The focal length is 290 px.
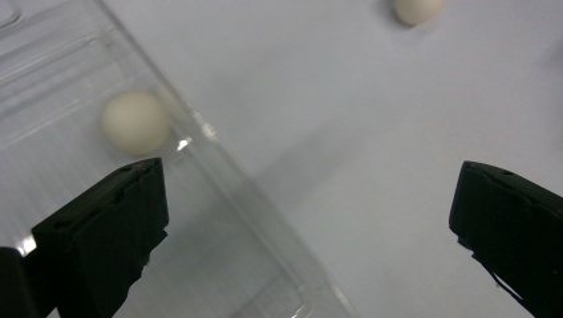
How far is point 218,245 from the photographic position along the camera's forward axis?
0.632 feet

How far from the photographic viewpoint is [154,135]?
7.77 inches

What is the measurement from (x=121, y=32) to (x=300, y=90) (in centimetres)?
14.6

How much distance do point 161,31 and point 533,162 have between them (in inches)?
13.16

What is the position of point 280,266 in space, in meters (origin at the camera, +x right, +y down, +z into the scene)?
(-0.001, 0.073, 0.196)

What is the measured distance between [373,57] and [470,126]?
0.342ft

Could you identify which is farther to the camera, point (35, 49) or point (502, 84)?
point (502, 84)

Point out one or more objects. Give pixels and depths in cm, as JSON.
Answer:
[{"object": "ball", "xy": [136, 122], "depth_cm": 19.2}, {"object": "tray", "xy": [219, 252], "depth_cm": 19.1}]

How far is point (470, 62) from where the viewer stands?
269mm

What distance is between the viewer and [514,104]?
26.5 cm

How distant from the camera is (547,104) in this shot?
27.1cm

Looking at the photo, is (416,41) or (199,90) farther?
(416,41)

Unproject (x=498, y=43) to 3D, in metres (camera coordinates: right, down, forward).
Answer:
(0.213, -0.115, 0.281)

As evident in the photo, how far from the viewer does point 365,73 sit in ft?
0.810

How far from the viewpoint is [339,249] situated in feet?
0.674

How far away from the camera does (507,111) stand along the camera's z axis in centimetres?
26.1

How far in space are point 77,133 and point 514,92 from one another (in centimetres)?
36.9

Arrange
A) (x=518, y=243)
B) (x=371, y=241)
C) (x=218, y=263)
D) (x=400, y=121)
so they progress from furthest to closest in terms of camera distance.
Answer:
(x=400, y=121)
(x=371, y=241)
(x=218, y=263)
(x=518, y=243)
